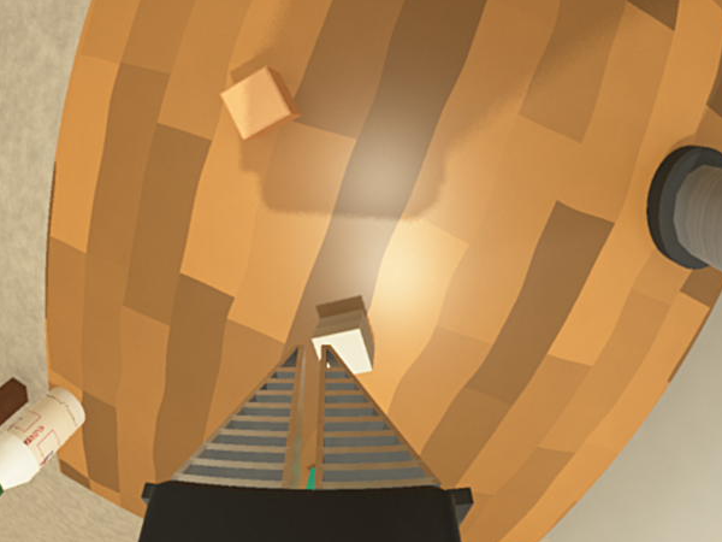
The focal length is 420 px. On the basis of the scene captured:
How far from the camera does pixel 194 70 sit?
0.807 feet

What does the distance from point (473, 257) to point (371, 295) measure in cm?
7.5

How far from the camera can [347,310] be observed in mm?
293

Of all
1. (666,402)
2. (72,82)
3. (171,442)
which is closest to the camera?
(72,82)

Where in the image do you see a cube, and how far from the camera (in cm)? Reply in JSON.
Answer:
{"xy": [347, 339], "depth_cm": 26.5}

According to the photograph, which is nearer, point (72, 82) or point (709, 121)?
point (709, 121)

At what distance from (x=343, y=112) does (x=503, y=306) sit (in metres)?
0.170

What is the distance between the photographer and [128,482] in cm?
38.7

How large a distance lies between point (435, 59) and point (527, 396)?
256mm

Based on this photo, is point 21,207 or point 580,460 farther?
point 21,207

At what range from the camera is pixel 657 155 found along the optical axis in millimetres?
239

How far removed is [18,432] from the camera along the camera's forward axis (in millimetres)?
274

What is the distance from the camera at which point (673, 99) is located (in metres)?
0.225

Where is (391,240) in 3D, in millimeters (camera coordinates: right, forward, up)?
(20, 275, 20)

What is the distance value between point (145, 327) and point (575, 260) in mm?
337

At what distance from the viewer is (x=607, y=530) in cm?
49.3

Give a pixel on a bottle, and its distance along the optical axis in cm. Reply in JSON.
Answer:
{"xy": [29, 442], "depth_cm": 27.6}

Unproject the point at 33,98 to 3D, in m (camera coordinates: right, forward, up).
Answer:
(-1.174, 1.093, 0.628)

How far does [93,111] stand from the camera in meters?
0.258
